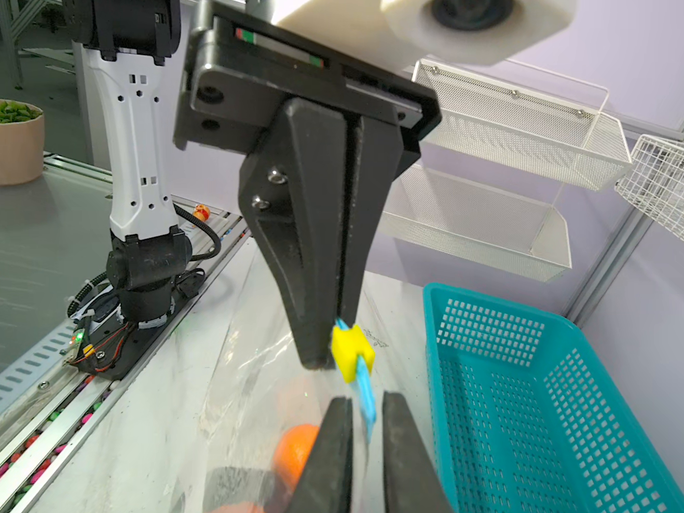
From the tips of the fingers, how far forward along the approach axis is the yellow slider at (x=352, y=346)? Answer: About 12 millimetres.
